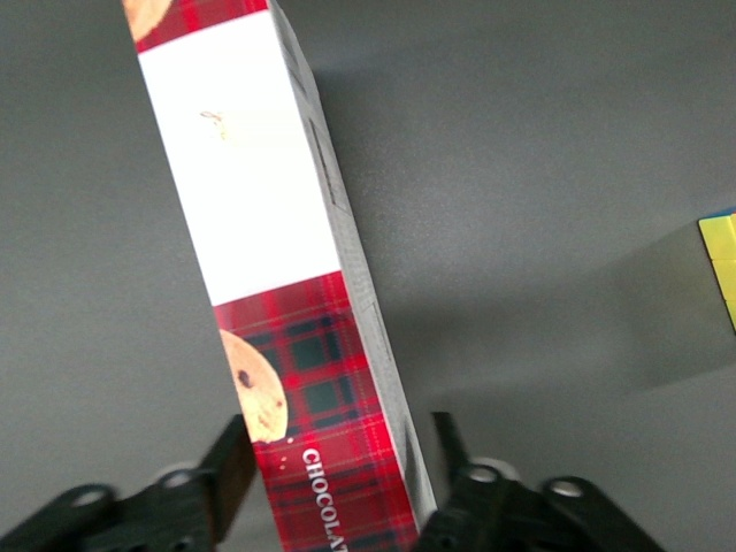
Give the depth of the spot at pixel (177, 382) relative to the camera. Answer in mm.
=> 212 millimeters
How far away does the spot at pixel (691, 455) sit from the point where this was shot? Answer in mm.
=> 198 millimeters
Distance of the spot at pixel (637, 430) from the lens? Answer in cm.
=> 19.9 centimeters
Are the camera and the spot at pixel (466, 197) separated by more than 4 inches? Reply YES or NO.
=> YES
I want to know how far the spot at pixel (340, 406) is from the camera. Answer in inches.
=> 4.9 inches
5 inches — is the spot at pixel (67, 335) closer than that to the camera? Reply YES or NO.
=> NO
